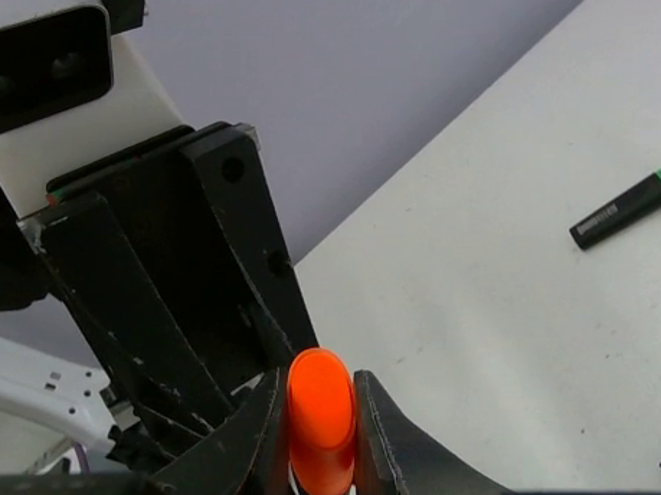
Compute the depth of the spot at <313, 281> in camera coordinates. Answer in inches. Leave out the unit.
=> 27.3
How far from the camera would you say the spot at <6, 94> is (inches)? Leave out the unit.
=> 5.8
Could you work out the distance between the spot at <419, 281> and the spot at <123, 107> (inches)? Leave out the unit.
=> 16.5
